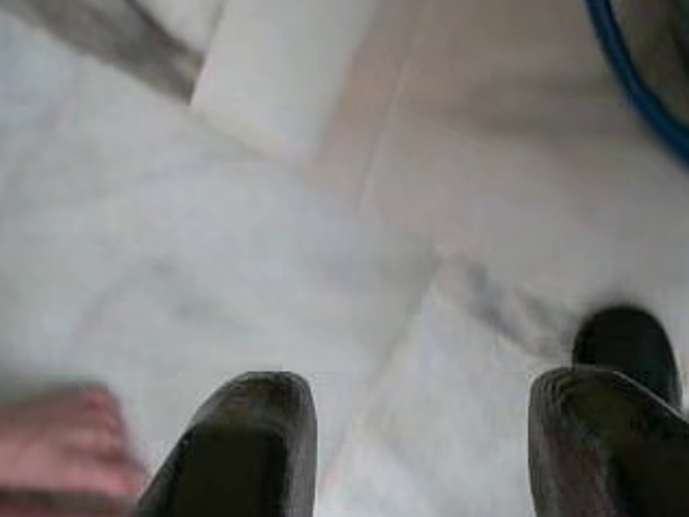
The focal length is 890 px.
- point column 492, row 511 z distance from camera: 24in.
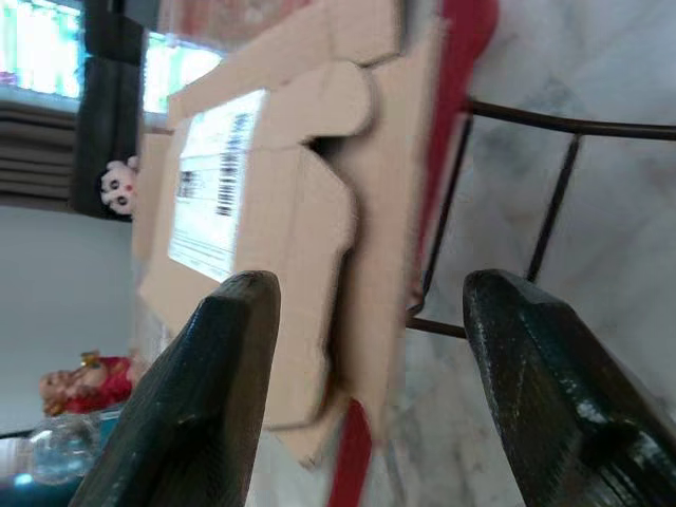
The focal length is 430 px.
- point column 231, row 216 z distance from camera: 8in.
